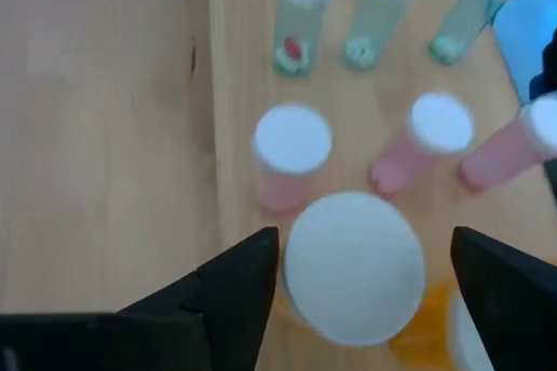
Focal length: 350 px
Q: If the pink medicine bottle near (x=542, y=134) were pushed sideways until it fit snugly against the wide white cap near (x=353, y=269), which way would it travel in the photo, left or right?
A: Left.
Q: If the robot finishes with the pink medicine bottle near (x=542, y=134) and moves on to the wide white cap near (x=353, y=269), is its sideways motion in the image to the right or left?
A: Left.
